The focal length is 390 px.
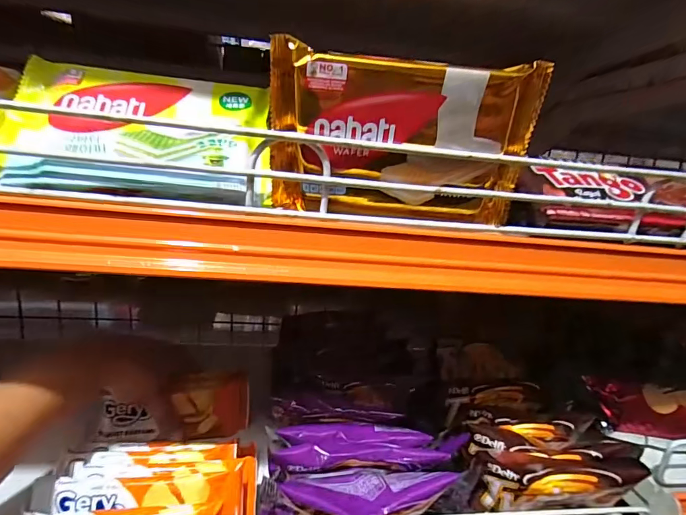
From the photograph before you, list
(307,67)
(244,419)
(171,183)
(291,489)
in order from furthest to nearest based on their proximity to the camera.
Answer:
(244,419)
(291,489)
(171,183)
(307,67)

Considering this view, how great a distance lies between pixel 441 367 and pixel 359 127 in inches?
12.84

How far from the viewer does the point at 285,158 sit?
0.222 m

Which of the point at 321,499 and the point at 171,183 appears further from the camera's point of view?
the point at 321,499

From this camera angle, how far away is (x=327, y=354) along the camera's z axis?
44.4 cm

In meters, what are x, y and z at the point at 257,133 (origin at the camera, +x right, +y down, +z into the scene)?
(-0.043, -0.063, 0.200)

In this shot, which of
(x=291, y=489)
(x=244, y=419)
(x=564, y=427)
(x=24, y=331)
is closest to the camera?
(x=291, y=489)

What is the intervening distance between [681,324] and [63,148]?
0.551 metres

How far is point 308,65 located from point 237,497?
11.63 inches

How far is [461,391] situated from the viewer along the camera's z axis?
0.374m

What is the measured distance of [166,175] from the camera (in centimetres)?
21.3

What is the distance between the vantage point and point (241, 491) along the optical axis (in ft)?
0.972

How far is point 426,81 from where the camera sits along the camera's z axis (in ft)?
0.647

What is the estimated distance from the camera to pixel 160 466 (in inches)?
11.92

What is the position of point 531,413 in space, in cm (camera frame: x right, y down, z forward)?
(18.3, 15.2, 38.3)

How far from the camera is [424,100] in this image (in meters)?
0.202

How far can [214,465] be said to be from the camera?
30.4 cm

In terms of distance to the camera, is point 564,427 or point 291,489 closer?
point 291,489

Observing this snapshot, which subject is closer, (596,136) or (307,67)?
(307,67)

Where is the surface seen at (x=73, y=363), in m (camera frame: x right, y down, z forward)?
(-0.414, 0.163, 0.604)

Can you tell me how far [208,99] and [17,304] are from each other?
54.7 centimetres

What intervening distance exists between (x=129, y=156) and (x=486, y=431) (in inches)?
12.43

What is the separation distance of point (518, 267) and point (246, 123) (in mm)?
192
